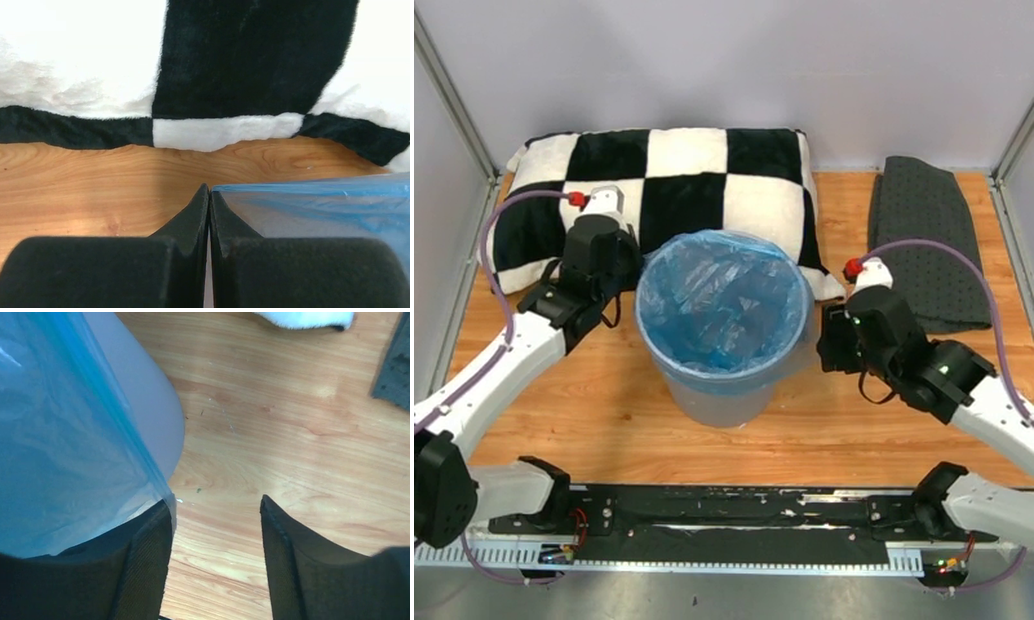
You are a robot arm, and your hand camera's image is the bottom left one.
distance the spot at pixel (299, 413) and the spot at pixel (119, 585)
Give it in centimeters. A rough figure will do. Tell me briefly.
27 cm or so.
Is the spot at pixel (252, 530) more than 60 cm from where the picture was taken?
no
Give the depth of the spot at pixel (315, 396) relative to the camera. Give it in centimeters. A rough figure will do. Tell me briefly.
29 cm from the camera.
